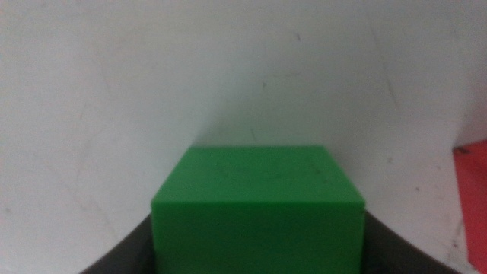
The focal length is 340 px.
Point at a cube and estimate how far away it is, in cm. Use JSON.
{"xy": [257, 207], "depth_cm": 8.5}
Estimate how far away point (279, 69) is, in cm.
12.0
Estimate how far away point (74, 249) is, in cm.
14.0
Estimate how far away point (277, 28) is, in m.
0.12
